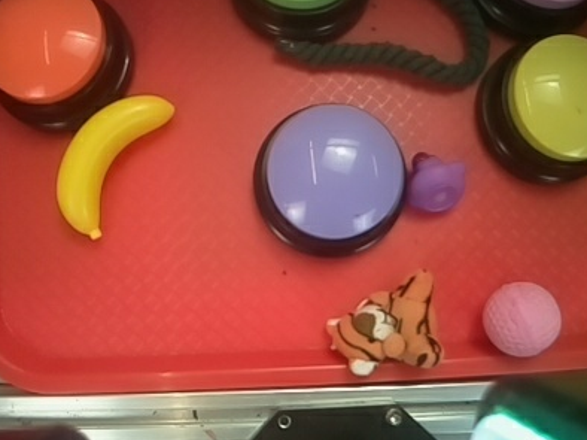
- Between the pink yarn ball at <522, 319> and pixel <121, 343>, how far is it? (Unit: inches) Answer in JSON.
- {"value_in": 9.7}
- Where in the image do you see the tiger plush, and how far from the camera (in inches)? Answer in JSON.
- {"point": [388, 325], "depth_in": 11.1}
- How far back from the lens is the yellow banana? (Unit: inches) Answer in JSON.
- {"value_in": 12.3}
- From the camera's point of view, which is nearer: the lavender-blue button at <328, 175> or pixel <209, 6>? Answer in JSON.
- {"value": "lavender-blue button at <328, 175>"}
